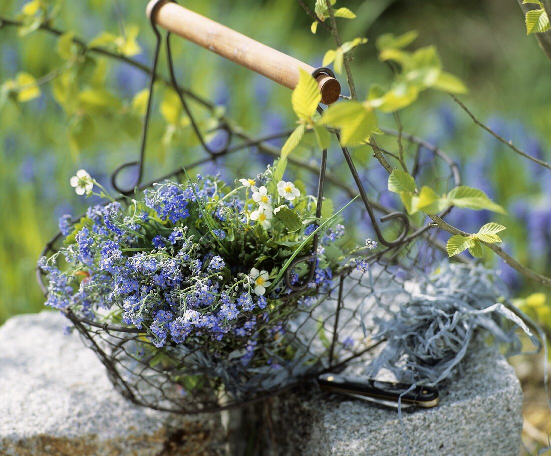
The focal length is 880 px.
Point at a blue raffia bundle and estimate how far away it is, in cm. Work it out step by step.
Position in the image: (445, 323)
Opposite edges: (367, 372), (506, 290)
Span in the image = sqrt((506 - 367)^2 + (372 - 290)^2) = 161 px
Real span: about 13.8 cm
Distance from the camera = focal length * real span / span in the image = 880 * 13.8 / 161 = 75.4 cm
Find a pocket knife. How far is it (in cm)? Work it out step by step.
Position in the image: (379, 390)
Opposite edges: (317, 380), (439, 399)
Span in the image = sqrt((439 - 317)^2 + (399 - 380)^2) = 123 px
Real span: about 10.1 cm
Distance from the camera = focal length * real span / span in the image = 880 * 10.1 / 123 = 72.3 cm
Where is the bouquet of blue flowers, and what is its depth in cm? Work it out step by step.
Position in the image: (202, 277)
Opposite edges: (39, 263), (364, 266)
Span in the image = sqrt((364 - 39)^2 + (266 - 263)^2) = 325 px
Real span: about 24.8 cm
Distance from the camera = focal length * real span / span in the image = 880 * 24.8 / 325 = 67.2 cm
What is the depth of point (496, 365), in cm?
74.6
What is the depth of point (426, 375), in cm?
72.9
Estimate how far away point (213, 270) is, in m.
0.642
